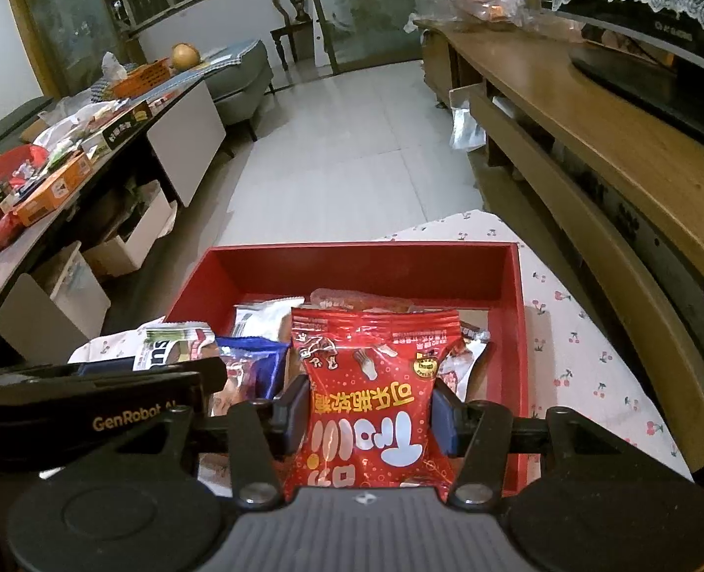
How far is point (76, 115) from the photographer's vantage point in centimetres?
89.4

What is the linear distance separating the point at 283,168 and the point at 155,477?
1.296 meters

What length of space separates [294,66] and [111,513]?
3287 mm

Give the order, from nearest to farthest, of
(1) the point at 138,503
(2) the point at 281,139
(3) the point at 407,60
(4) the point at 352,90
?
(1) the point at 138,503 < (2) the point at 281,139 < (4) the point at 352,90 < (3) the point at 407,60

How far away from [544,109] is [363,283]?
26.9 centimetres

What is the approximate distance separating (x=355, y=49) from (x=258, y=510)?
2.690 meters

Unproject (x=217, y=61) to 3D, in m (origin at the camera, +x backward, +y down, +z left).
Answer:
(-1.266, -0.954, 0.573)

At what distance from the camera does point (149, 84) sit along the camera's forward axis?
1.319 metres

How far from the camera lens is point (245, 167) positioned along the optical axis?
134.4 cm

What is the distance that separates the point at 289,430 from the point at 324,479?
34 millimetres

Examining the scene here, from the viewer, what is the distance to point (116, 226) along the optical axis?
2.552 ft

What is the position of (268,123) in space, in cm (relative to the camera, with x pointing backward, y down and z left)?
(-168.7, -81.9, 42.4)

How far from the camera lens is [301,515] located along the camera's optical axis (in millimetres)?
50

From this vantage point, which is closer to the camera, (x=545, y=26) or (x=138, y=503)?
(x=138, y=503)

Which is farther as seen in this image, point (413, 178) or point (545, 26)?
point (413, 178)

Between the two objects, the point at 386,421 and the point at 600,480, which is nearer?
the point at 600,480

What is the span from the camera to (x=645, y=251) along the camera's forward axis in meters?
0.272

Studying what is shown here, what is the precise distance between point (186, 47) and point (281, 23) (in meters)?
1.862

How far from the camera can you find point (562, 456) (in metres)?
0.060

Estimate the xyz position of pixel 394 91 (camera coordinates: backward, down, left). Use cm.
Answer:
(-163.6, -97.1, -20.6)

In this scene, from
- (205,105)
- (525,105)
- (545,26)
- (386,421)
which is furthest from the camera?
(205,105)

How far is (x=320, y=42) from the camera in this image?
2237 millimetres

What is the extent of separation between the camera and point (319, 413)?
0.423ft
